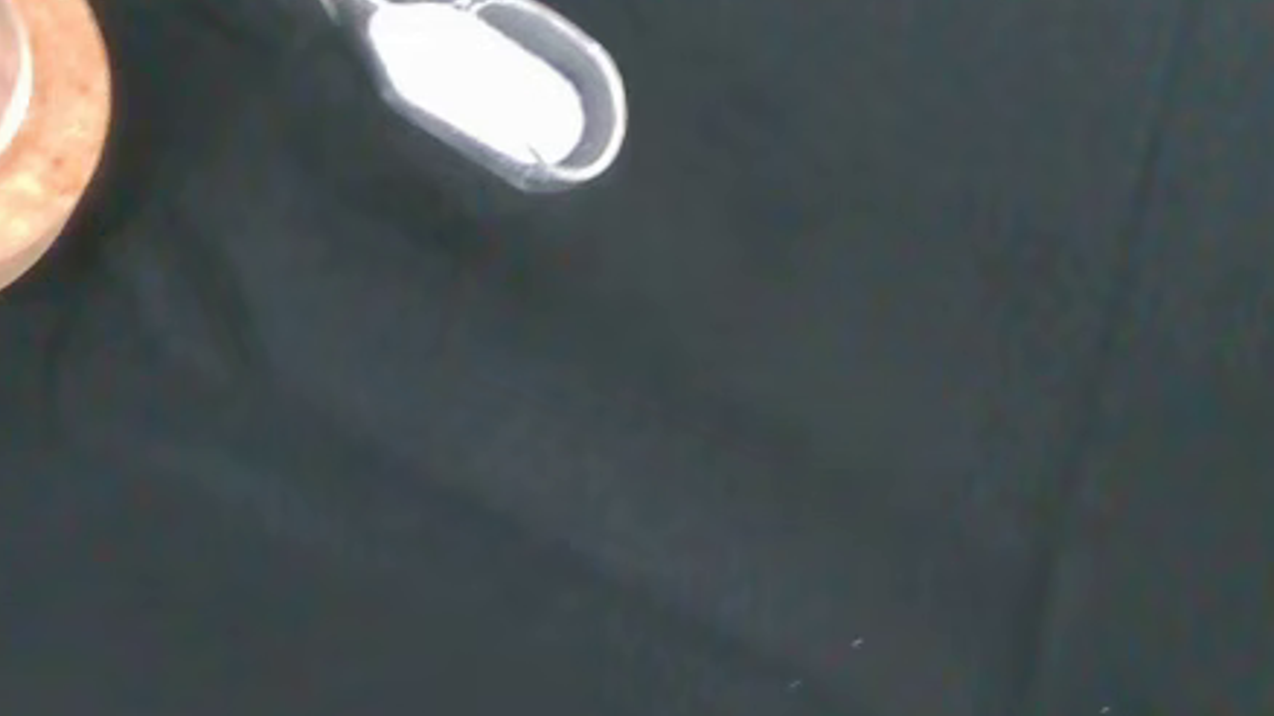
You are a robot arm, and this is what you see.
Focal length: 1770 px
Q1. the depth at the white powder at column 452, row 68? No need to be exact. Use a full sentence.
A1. The z-distance from the camera to the white powder at column 452, row 68 is 38 cm.

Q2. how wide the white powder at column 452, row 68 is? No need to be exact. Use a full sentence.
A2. The white powder at column 452, row 68 is approximately 2 cm in width.

